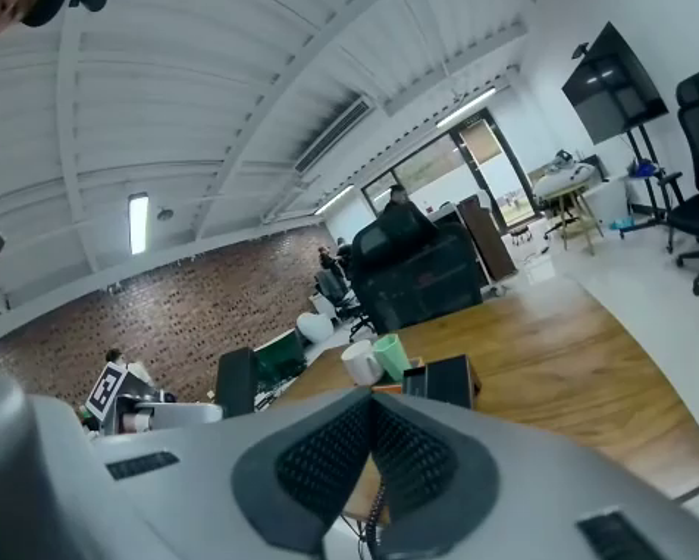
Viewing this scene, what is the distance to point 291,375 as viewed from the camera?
3.128 meters

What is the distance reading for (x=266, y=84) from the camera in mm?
1551

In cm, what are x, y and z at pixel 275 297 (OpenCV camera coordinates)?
(-140.3, 33.3, 409.9)

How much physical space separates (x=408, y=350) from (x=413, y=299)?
228 millimetres

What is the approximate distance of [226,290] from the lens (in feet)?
11.404

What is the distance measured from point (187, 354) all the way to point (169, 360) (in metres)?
0.259

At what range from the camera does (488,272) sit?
5.989 feet

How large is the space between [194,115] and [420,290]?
230.3cm

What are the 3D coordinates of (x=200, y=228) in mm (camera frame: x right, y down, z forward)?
(-2325, -786, 3084)

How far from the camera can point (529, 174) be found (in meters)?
2.974

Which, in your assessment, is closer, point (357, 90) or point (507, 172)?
point (357, 90)

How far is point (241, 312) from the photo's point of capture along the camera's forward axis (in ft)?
11.587

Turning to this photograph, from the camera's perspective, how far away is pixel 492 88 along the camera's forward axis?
7.478 ft

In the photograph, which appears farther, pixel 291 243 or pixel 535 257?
pixel 291 243

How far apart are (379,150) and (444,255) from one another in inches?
167.87

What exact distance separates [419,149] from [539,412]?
4.844 m

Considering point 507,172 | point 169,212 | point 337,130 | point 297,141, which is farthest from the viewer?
point 507,172

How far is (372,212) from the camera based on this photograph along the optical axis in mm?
4795

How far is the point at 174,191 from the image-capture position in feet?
7.387

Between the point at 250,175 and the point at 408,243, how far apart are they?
3.008m

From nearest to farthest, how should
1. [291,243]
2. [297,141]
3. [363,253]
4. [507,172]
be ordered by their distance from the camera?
[363,253]
[297,141]
[507,172]
[291,243]

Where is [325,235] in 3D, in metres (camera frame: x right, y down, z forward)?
(-0.628, -1.130, 5.608)

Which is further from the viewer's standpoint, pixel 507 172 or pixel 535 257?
pixel 507 172
